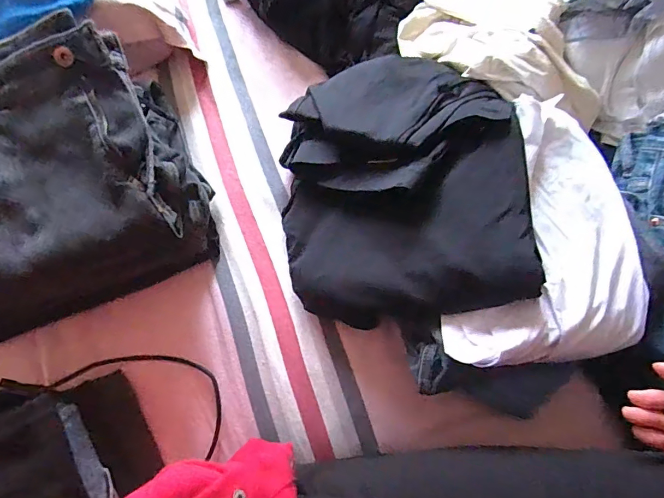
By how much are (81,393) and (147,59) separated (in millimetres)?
458

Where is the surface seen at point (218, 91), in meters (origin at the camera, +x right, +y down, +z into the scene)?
(-0.164, -0.227, 0.625)

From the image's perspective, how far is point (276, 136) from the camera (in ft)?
1.940

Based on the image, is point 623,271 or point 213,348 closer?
point 623,271

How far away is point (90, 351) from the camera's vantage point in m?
0.514

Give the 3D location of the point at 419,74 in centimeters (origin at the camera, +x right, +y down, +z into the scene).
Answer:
(10.3, -20.5, 51.1)

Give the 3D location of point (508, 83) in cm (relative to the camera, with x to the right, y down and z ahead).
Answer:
(21.3, -19.9, 52.2)

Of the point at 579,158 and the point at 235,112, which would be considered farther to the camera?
the point at 235,112

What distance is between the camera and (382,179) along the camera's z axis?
1.547 ft

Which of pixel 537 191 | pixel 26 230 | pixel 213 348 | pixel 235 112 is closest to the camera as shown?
pixel 26 230

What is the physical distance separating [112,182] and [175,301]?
176 millimetres

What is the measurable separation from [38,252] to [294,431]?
0.319 meters

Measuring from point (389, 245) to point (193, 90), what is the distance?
378 millimetres

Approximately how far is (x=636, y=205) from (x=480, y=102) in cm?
20.8

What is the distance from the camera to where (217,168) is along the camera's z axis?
0.582 metres

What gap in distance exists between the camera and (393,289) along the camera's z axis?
45.5cm

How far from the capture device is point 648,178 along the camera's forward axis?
1.583ft

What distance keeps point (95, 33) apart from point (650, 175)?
60.0 centimetres

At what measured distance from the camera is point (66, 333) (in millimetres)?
515

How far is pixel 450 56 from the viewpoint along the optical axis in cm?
55.8

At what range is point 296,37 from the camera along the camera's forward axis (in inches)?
25.65

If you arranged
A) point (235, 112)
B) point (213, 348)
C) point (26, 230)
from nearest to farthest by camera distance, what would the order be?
point (26, 230) → point (213, 348) → point (235, 112)

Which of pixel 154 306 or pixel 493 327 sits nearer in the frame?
pixel 493 327
